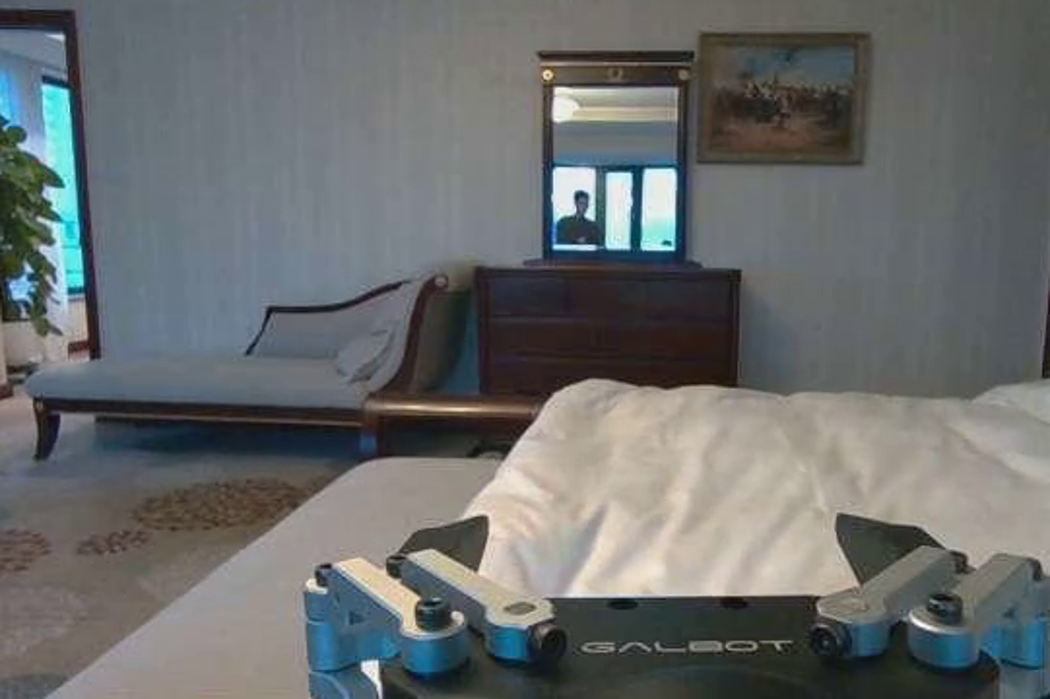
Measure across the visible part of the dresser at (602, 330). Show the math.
Real span ≈ 112.6 cm
Opposite edges: (480, 330), (738, 330)
Apparent span = 738 − 480 = 258 px
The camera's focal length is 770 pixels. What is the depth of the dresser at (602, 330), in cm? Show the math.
Depth = focal length × real span ÷ apparent span = 770 × 112.6 ÷ 258 = 336.1 cm
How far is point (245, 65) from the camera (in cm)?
372.8
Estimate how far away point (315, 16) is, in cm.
368.0
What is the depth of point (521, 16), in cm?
363.8
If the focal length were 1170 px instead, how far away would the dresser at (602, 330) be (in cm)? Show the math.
Depth = focal length × real span ÷ apparent span = 1170 × 112.6 ÷ 258 = 510.6 cm
